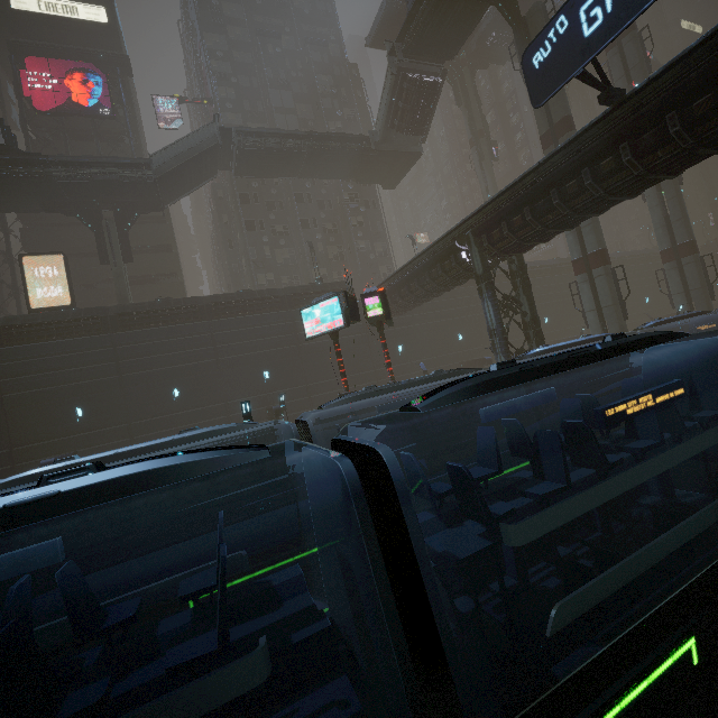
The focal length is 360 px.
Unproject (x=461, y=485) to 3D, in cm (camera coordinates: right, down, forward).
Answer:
(124, 153, 434)

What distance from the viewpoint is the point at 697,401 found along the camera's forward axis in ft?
21.6

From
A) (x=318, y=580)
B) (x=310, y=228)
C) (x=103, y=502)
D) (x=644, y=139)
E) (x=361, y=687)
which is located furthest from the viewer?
(x=310, y=228)

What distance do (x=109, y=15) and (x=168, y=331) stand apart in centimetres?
3673

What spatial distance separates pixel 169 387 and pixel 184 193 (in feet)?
58.8

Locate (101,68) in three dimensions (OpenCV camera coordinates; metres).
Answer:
(-25.62, -28.85, 35.72)

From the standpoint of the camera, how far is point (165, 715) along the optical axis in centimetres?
258

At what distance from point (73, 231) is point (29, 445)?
69.7 feet

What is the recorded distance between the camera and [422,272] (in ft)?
76.4

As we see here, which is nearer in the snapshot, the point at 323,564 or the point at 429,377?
the point at 323,564

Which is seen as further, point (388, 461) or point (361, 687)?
point (361, 687)

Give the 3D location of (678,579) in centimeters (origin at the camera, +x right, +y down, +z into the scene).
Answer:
(405, 279, 455)

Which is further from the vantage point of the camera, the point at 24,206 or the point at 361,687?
the point at 24,206

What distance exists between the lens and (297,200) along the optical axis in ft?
133

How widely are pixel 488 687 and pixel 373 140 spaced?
3759 cm

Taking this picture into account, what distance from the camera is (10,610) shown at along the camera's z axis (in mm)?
3457

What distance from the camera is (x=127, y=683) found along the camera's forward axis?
349 cm

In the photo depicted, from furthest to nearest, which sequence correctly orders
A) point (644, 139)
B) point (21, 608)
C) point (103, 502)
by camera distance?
1. point (644, 139)
2. point (21, 608)
3. point (103, 502)

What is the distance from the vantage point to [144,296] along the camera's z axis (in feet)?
112

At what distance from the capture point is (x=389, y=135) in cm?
3319

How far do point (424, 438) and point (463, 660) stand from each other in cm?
694

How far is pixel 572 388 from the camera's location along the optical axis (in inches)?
549

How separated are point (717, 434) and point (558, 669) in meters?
4.45
